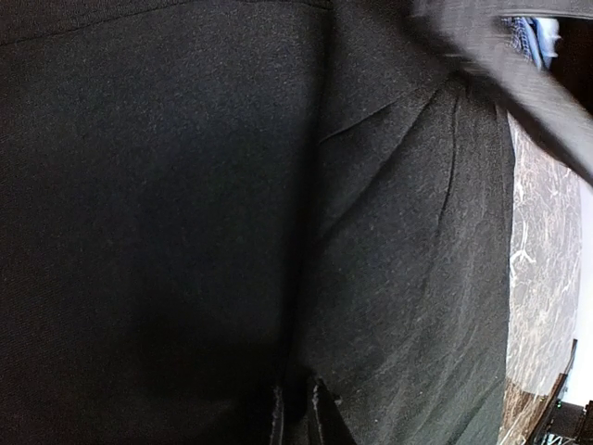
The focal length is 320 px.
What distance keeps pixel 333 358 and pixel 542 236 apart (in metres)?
0.27

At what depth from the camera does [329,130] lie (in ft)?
0.33

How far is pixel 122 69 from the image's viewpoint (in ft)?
0.22

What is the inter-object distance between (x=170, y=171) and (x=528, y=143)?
0.29 meters

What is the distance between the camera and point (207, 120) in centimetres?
7.8

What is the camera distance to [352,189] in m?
0.11

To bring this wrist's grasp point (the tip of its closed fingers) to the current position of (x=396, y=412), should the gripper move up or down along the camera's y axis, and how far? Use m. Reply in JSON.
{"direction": "down", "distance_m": 0.036}

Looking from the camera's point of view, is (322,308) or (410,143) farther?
(410,143)

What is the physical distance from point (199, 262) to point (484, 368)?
0.21 metres

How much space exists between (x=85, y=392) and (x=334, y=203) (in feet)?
0.30

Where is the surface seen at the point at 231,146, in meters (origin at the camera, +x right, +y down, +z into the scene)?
(-0.015, -0.020, 0.082)

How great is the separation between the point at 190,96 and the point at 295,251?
5.3cm

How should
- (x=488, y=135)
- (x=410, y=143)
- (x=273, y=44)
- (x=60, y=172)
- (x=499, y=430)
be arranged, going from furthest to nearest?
(x=499, y=430)
(x=488, y=135)
(x=410, y=143)
(x=273, y=44)
(x=60, y=172)

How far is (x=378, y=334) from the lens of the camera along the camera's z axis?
11.6 centimetres

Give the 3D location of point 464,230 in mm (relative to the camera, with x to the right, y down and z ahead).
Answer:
(95, 3, 153)

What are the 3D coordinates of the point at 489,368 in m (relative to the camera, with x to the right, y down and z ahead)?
(0.147, 0.105, 0.183)

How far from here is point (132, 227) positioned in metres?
0.07

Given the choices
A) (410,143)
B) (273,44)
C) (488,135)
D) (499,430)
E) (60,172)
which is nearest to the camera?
(60,172)

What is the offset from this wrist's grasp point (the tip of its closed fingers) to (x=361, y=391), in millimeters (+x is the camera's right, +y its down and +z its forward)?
(27, 13, 21)

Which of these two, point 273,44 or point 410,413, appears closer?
point 273,44

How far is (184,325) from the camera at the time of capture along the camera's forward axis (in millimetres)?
75

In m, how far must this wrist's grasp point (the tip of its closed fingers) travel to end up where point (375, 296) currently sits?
0.05

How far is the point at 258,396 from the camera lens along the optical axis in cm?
8.5

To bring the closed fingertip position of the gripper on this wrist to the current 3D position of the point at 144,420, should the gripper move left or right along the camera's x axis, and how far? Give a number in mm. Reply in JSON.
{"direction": "left", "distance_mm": 41}

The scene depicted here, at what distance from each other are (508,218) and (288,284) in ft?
0.60

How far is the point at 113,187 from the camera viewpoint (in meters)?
0.07

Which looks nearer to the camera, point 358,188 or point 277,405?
point 277,405
